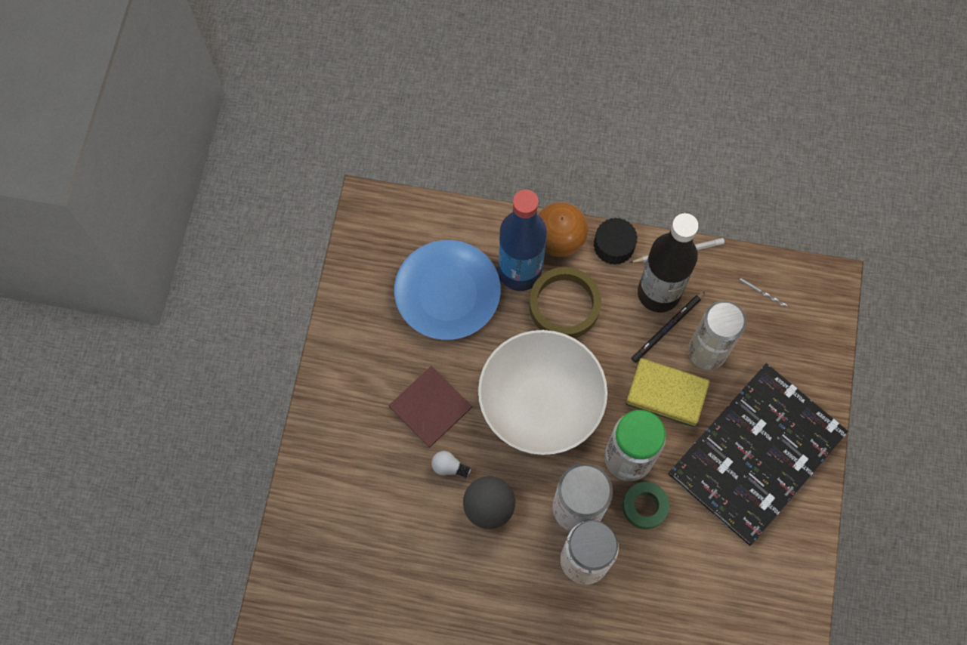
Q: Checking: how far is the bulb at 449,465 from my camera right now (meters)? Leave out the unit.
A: 1.57
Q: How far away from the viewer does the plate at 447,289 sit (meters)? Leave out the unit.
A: 1.67
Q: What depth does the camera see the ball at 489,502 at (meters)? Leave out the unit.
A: 1.51
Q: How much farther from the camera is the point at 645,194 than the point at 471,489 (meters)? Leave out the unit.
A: 1.13
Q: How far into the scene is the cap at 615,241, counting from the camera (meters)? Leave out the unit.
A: 1.67
